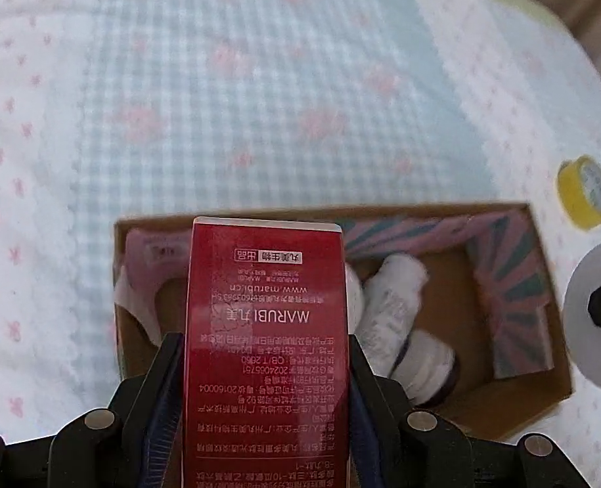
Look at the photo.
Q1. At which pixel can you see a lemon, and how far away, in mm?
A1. This photo doesn't show any lemon.

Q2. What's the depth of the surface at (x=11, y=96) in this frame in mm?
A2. About 306 mm

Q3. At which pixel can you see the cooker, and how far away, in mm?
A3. This photo doesn't show any cooker.

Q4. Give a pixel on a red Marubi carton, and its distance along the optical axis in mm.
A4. (x=266, y=418), 91 mm

